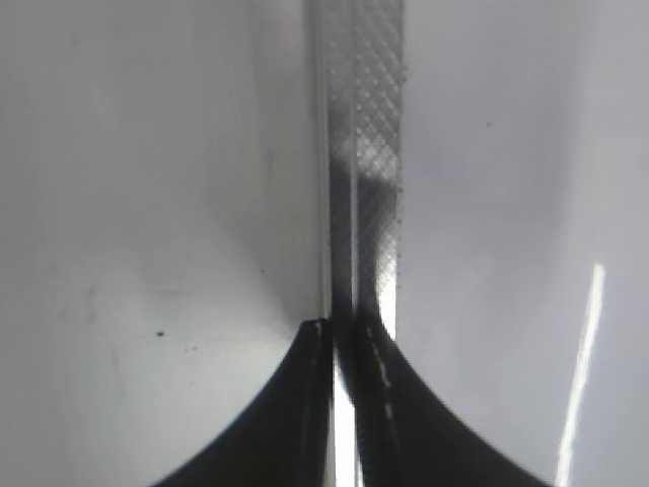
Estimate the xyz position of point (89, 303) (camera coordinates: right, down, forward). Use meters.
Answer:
(-0.055, 0.018, 0.117)

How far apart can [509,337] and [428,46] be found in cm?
7.6

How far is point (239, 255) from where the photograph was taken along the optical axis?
0.12 m

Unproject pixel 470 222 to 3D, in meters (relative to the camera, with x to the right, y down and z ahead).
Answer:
(0.034, -0.001, 0.118)

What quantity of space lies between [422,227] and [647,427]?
3.78 inches

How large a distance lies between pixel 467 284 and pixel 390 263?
0.02 meters

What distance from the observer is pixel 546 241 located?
122 millimetres

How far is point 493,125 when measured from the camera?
0.364ft

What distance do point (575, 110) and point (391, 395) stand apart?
0.248 feet

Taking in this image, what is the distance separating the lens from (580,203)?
0.393 feet

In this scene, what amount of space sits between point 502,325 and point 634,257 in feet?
0.12

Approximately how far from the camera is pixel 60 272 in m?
0.11

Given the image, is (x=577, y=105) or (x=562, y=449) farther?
(x=562, y=449)

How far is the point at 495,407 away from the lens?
136 mm

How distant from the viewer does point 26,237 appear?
0.11 meters

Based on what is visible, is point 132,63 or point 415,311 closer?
point 132,63

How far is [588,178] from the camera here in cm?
11.8

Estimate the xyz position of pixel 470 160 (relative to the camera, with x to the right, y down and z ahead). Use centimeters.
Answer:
(3.3, -1.5, 11.3)

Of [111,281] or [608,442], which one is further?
[608,442]

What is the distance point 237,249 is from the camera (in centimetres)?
11.6
